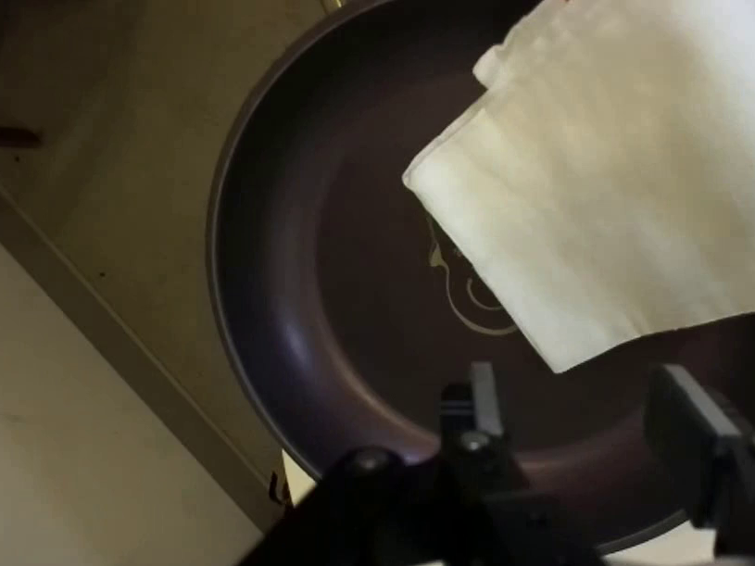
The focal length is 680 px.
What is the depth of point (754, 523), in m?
0.11
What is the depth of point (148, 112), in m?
1.35
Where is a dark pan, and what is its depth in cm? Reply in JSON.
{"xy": [359, 313], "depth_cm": 43.4}
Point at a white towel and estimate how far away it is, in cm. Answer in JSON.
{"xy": [635, 183], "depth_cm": 29.9}
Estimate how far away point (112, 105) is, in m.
1.37
